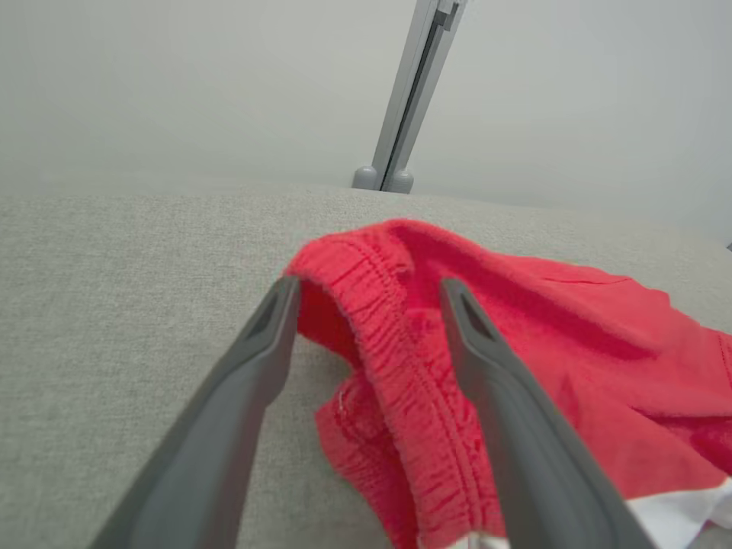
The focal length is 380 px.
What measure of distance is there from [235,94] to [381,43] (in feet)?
0.717

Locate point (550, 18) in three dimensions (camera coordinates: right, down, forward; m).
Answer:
(0.271, -0.377, 0.514)

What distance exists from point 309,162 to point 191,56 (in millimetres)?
216

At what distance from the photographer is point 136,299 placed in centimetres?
20.1

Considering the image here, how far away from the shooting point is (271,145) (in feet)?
1.915

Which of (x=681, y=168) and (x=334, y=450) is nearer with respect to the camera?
(x=334, y=450)

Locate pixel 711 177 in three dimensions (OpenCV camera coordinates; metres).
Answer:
(0.787, -0.222, 0.783)

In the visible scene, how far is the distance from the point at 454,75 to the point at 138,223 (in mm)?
499

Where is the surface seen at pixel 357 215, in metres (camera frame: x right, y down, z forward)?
(-0.007, -0.049, 0.312)

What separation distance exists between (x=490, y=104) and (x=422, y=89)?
0.123 meters

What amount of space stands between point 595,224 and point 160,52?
0.583 metres

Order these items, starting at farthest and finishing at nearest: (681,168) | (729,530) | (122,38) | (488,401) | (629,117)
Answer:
(681,168), (629,117), (122,38), (729,530), (488,401)

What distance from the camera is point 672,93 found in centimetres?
62.5

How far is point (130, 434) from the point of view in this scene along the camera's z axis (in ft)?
0.503

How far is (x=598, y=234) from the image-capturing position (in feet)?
1.290

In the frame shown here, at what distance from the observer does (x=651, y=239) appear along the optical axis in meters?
0.421

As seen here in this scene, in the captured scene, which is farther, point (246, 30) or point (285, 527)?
point (246, 30)

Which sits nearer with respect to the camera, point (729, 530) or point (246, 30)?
point (729, 530)

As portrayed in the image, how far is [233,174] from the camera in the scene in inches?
23.85

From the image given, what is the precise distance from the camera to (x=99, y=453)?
0.146 metres

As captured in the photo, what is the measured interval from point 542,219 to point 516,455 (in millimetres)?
381

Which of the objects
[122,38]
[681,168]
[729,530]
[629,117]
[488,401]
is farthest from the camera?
[681,168]

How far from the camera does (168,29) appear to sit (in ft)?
1.493
